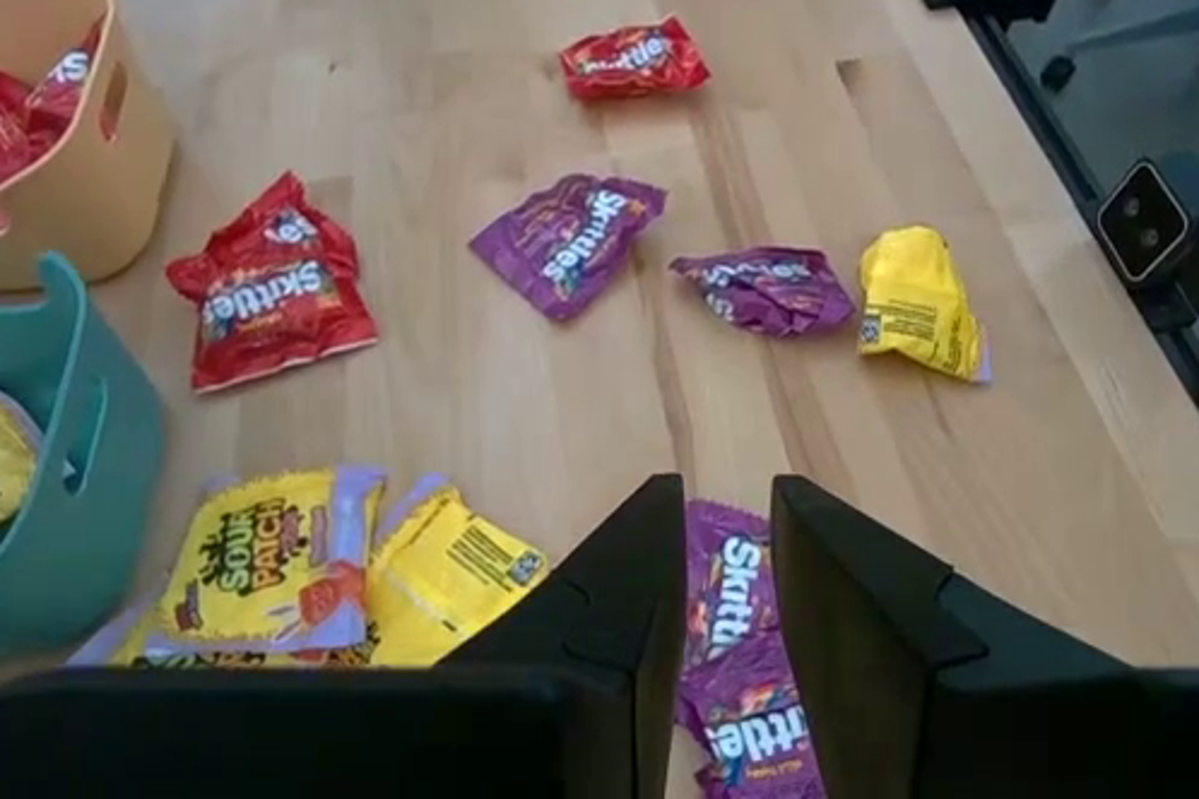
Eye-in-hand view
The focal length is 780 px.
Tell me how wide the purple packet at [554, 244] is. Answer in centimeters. 7.8 centimeters
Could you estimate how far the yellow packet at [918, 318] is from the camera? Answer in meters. 0.341 meters
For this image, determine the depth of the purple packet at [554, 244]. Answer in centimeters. 38.4 centimeters
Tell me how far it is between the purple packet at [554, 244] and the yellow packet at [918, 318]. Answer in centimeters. 17.5 centimeters
